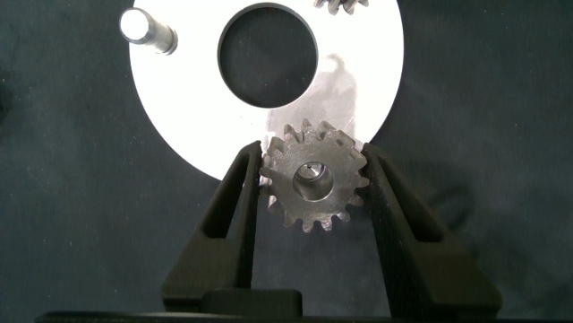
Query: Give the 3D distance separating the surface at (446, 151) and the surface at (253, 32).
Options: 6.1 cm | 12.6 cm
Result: 12.6 cm
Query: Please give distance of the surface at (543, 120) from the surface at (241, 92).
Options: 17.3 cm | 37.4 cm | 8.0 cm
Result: 17.3 cm
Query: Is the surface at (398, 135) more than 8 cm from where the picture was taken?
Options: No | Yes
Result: Yes
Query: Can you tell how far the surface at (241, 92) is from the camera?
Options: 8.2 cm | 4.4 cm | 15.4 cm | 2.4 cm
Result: 15.4 cm
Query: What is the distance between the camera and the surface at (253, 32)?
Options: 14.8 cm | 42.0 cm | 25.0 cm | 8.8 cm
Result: 14.8 cm
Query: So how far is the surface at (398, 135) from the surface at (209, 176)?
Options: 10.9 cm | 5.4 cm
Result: 10.9 cm
